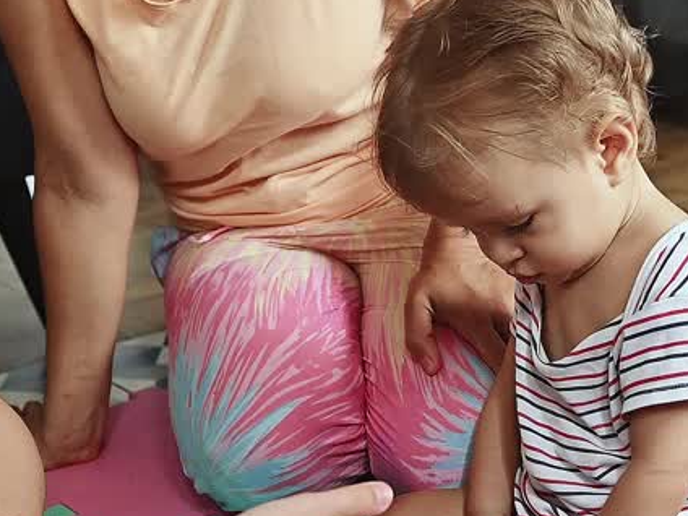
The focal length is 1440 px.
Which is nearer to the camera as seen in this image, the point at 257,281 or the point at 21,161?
the point at 257,281

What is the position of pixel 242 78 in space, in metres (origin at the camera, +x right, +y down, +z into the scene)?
(-0.09, -0.15, 1.27)

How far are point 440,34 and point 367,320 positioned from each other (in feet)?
1.33

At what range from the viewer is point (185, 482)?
1377mm

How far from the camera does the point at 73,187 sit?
4.45ft

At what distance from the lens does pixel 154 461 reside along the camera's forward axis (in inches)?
56.3

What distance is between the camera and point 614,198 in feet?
3.09

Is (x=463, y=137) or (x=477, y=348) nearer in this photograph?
(x=463, y=137)

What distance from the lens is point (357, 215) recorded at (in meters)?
1.33

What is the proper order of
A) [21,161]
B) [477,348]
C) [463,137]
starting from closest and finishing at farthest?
[463,137]
[477,348]
[21,161]

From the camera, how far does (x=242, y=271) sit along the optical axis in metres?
1.30

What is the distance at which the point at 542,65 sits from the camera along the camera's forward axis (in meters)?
0.90

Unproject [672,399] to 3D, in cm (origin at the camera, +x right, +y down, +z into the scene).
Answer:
(21, 9, 89)

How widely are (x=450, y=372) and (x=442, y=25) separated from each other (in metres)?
0.38

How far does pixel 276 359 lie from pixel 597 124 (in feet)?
1.51

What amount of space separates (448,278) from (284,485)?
0.25 m

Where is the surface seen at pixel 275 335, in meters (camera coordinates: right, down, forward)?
(-0.06, 0.07, 1.29)

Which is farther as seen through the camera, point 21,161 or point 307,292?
point 21,161

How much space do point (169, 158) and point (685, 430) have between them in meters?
0.61

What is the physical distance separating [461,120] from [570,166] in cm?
8

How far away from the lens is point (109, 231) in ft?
4.46

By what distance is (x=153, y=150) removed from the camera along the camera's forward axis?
1.34 metres

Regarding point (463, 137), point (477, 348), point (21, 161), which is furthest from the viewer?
point (21, 161)
